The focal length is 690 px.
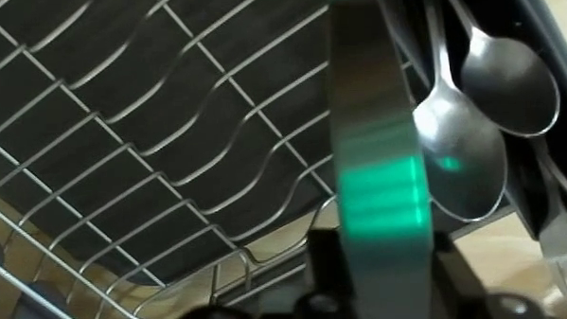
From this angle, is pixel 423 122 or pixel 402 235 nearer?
pixel 402 235

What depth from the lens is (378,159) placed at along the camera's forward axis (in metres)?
0.149

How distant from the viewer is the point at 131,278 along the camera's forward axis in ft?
1.802

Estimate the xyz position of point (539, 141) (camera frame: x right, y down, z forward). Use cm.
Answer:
(13.4, -0.9, 37.6)

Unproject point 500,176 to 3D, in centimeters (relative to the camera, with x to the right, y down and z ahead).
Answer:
(8.8, 0.7, 28.8)

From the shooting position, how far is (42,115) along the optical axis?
0.459 meters

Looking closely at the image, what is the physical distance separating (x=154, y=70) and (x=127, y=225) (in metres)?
0.135

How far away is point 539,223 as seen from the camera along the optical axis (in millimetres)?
383

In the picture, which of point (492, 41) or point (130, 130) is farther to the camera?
point (130, 130)

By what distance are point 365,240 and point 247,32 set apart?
0.297 m

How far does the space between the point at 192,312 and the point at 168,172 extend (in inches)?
14.56

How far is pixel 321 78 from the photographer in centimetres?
44.5

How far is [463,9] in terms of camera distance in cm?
32.0

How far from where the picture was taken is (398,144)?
150mm

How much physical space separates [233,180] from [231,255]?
0.074 m

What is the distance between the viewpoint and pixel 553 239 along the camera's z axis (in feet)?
1.242

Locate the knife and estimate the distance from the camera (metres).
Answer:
[381, 143], 0.150 metres

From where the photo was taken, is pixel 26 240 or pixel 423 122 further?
pixel 26 240
